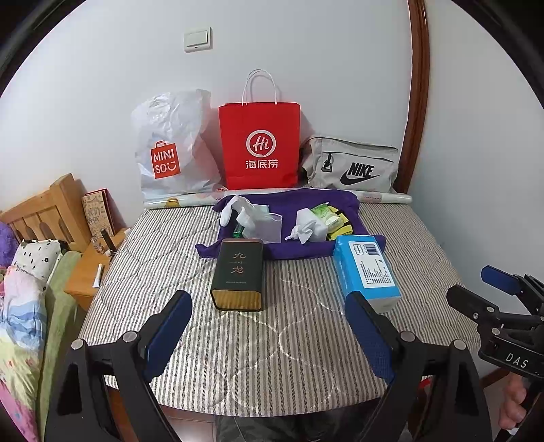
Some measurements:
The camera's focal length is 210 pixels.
[request] I'm wondering how far the spot at pixel <314, 83> is from the spot at pixel <130, 106>.
A) 50 inches
B) 98 inches
C) 25 inches
[reply] C
[request] How far is the spot at pixel <284, 59> from where the picture was taken?
A) 19 inches
B) 32 inches
[reply] A
[request] What's the distance from my viewpoint to the spot at pixel <248, 153>?
A) 23 inches
B) 7 inches
C) 13 inches
D) 4 inches
[reply] A
